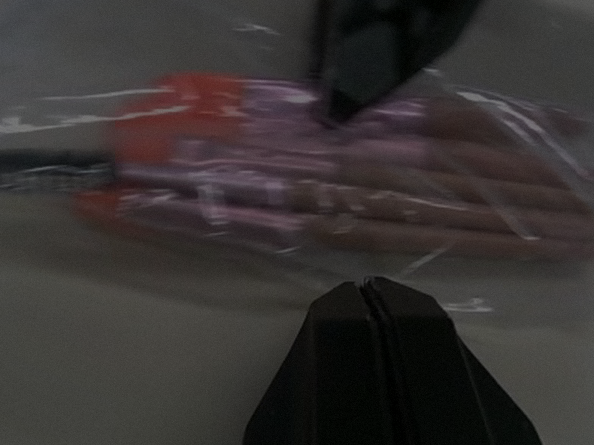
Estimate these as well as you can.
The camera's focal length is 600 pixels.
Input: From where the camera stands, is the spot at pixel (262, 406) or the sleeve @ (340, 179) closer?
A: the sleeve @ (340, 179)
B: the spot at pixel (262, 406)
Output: B: the spot at pixel (262, 406)
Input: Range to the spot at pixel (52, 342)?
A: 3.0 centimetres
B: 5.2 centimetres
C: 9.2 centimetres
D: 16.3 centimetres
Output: C: 9.2 centimetres
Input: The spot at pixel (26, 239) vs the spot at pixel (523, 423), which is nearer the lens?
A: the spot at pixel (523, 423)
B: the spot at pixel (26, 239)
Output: A: the spot at pixel (523, 423)
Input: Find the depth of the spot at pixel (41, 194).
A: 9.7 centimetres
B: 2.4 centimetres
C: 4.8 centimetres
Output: A: 9.7 centimetres
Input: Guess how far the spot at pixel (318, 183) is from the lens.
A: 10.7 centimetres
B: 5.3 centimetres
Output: A: 10.7 centimetres
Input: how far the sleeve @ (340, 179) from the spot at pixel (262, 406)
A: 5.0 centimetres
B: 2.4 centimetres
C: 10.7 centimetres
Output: A: 5.0 centimetres
